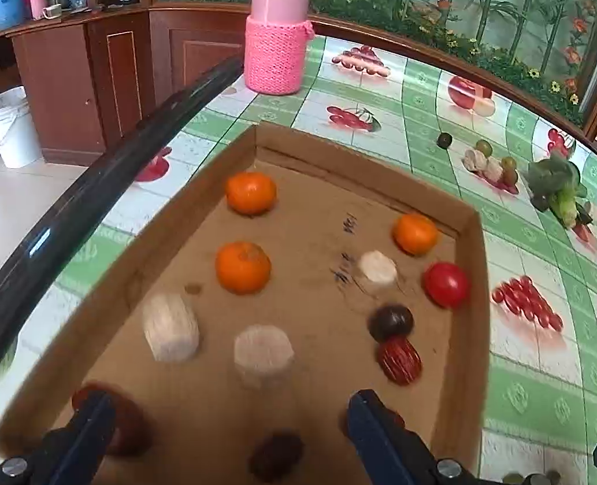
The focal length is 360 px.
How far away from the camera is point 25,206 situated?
119.8cm

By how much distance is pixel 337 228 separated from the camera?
270mm

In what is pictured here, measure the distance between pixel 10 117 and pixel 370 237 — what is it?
1747 mm

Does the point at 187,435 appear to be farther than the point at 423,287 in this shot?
No

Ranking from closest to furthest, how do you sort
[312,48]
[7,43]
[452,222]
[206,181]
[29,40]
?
[206,181] < [452,222] < [312,48] < [29,40] < [7,43]

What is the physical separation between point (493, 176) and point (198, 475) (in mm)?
445

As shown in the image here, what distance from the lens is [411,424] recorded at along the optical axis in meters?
0.175

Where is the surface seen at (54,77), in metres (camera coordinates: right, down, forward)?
(-0.933, -0.732, 1.090)

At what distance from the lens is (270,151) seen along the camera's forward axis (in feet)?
1.014

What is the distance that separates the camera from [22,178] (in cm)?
131.5

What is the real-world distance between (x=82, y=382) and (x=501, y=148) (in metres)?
0.612

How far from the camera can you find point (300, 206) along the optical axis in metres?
0.279

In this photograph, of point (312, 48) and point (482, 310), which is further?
point (312, 48)

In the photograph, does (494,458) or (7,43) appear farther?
(7,43)

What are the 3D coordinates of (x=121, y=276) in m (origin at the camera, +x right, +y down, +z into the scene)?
(-0.096, 0.017, 0.176)

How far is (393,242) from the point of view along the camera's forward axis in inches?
10.74

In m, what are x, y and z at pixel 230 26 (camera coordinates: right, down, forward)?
(-0.197, -0.784, 1.094)

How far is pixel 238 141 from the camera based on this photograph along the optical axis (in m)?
0.279

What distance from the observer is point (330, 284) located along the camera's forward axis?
230 mm

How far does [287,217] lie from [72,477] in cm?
22.7

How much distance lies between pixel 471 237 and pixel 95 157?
1562 millimetres

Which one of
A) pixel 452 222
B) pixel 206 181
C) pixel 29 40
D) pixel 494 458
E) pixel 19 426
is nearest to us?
pixel 19 426

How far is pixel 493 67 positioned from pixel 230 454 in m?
1.447
